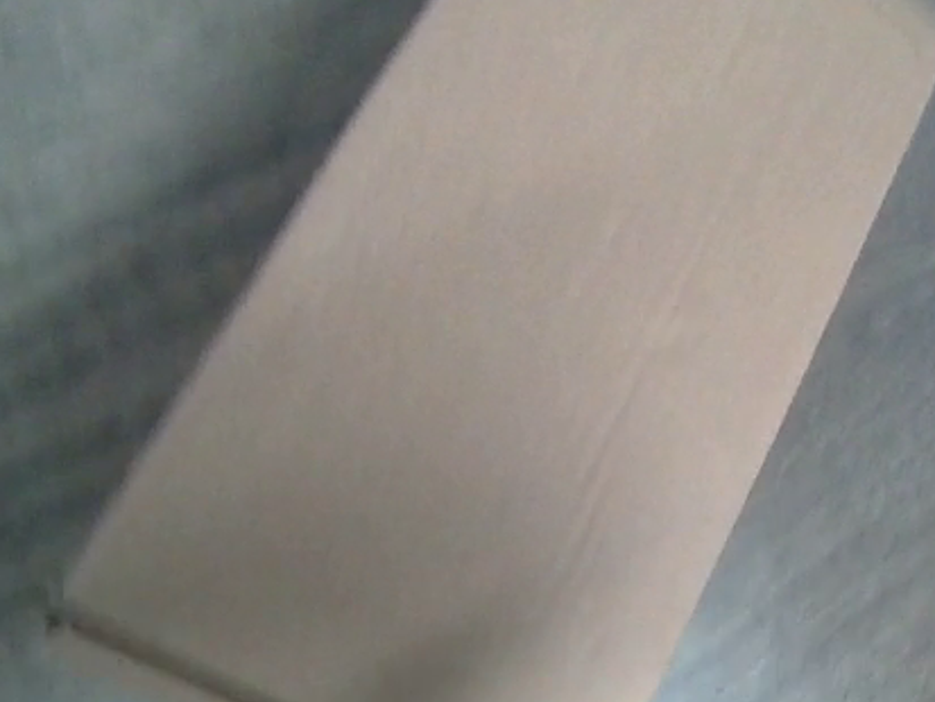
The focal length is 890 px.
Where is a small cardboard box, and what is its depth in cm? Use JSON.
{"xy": [413, 535], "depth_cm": 13.8}
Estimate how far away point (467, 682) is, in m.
0.141
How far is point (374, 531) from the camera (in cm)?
13.6
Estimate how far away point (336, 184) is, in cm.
13.6
